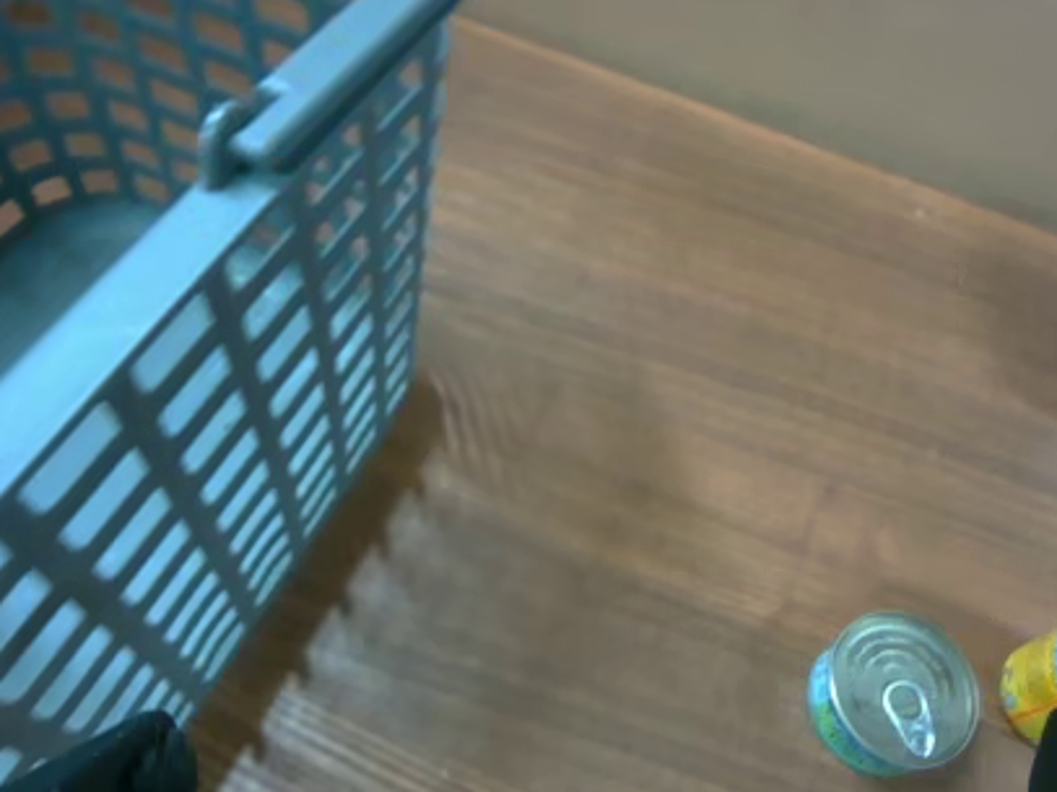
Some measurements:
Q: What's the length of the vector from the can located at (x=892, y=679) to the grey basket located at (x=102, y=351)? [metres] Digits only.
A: 0.36
